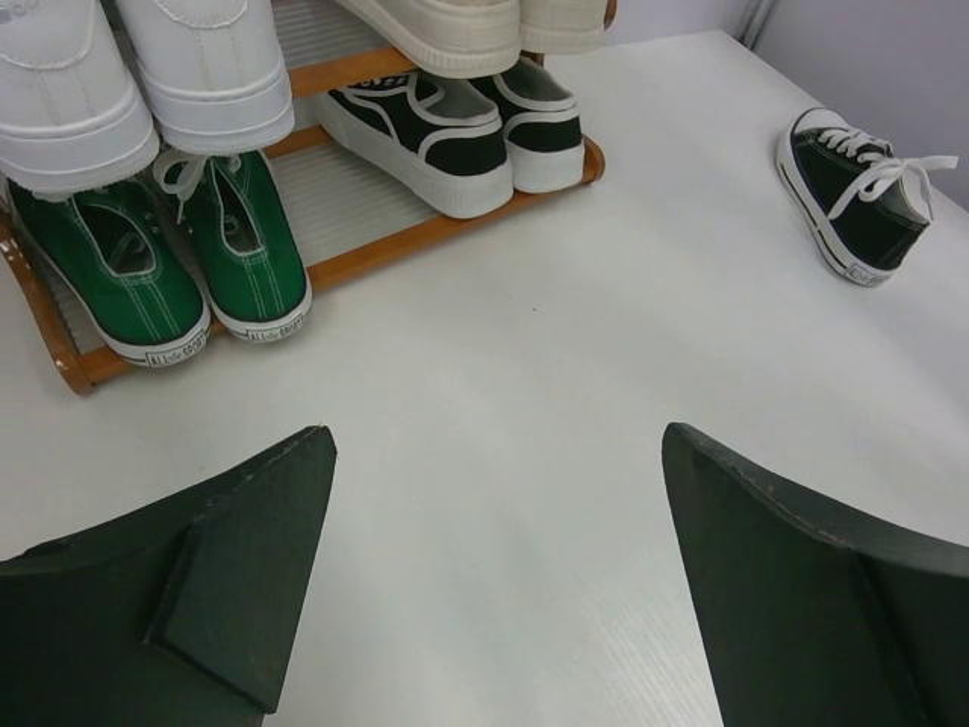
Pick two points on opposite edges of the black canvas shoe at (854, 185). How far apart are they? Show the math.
Physical size ≈ 13.6 cm
Edge pixels: (827, 260), (873, 137)
Size in pixels = √((873 - 827)² + (260 - 137)²) = 131 px
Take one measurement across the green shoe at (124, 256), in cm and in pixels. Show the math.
Physical size ≈ 7.0 cm
Edge pixels: (69, 285), (162, 237)
Size in pixels = √((162 - 69)² + (285 - 237)²) = 105 px
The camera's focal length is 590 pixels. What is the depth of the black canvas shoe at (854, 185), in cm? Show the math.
Distance from the camera = focal length × physical size / size in pixels = 590 × 13.6 / 131 = 61.3 cm
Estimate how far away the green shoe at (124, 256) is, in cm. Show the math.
Distance from the camera = focal length × physical size / size in pixels = 590 × 7.0 / 105 = 39.3 cm
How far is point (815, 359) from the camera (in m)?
0.509
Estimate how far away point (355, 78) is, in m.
0.398
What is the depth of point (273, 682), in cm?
11.1
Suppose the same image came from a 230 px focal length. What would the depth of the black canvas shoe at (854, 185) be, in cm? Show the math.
Distance from the camera = focal length × physical size / size in pixels = 230 × 13.6 / 131 = 23.9 cm
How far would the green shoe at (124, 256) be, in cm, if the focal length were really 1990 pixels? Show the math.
Distance from the camera = focal length × physical size / size in pixels = 1990 × 7.0 / 105 = 132.7 cm
